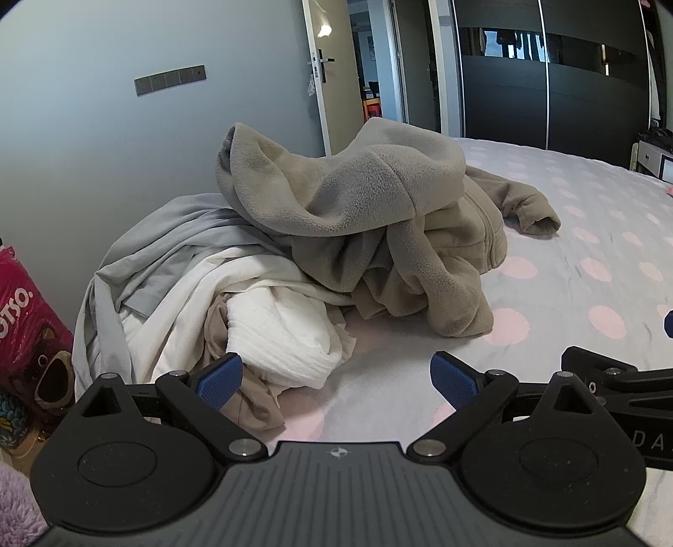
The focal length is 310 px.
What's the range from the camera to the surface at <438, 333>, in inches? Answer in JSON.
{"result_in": 13.9}
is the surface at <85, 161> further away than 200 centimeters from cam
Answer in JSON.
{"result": false}
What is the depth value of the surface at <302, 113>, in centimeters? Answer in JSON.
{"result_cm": 187.8}
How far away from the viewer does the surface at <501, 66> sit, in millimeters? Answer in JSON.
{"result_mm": 1695}
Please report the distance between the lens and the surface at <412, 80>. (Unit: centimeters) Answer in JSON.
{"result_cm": 313.0}
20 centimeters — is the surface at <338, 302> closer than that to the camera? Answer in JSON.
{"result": false}
